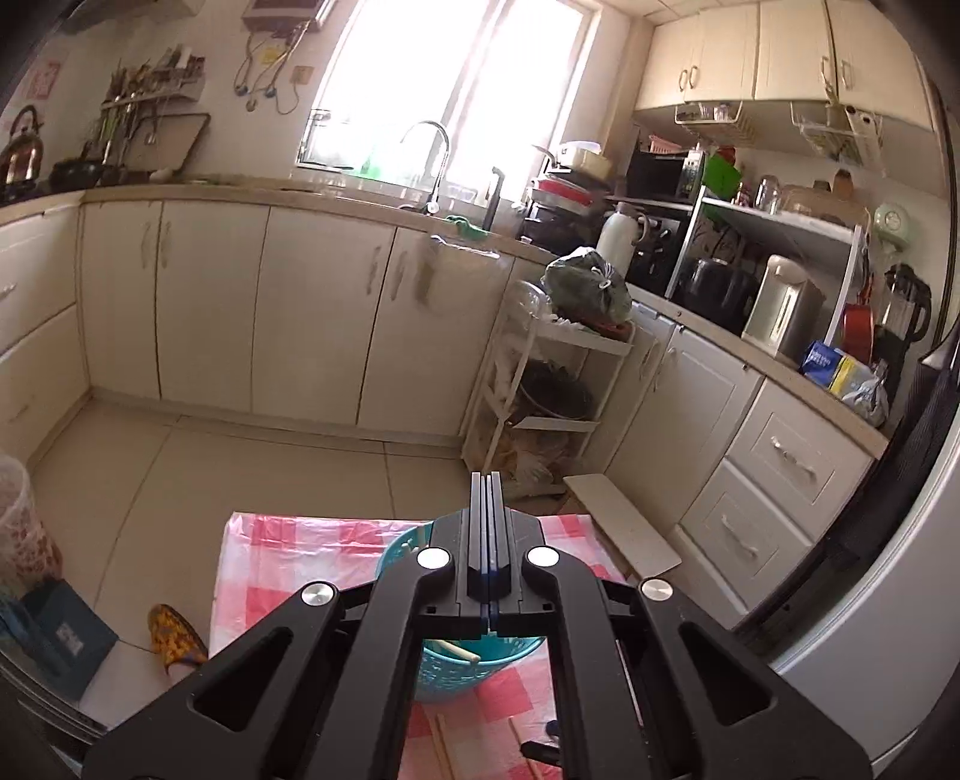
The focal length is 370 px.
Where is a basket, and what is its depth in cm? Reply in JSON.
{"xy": [444, 675], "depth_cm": 18.5}
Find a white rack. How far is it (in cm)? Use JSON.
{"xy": [528, 318], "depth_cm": 95.5}
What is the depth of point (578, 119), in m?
1.35
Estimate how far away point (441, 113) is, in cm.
127.9
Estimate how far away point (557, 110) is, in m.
1.38
